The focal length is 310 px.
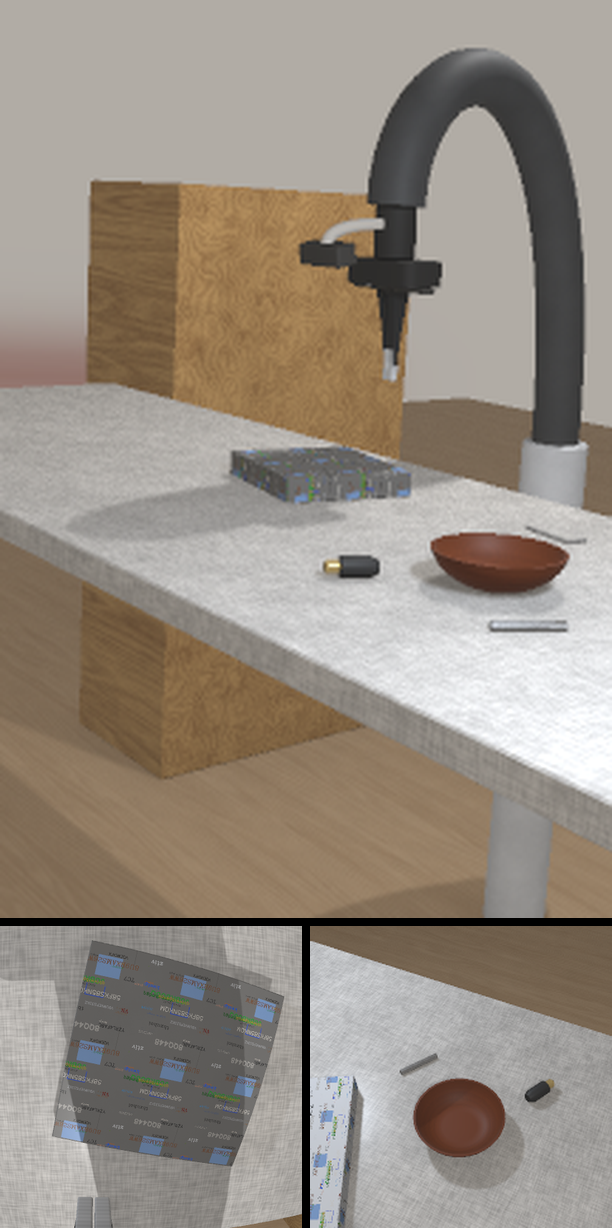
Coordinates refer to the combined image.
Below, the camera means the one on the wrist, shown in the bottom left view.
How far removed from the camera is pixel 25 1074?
253 millimetres

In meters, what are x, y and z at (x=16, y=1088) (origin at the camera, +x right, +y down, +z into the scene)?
(-0.117, 0.010, 0.254)

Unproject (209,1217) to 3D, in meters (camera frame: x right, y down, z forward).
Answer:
(0.070, 0.156, 0.323)

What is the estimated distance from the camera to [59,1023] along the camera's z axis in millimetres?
247

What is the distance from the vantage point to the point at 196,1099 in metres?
0.252

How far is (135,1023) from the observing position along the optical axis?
22.9 cm

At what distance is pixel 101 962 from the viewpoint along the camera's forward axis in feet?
0.702

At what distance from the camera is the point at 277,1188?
0.330 m

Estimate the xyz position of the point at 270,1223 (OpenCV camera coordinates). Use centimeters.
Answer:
(57.8, 67.2, 127.5)

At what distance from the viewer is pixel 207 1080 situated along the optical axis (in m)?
0.250

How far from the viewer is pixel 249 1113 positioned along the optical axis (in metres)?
0.264

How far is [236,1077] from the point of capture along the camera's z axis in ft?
0.832
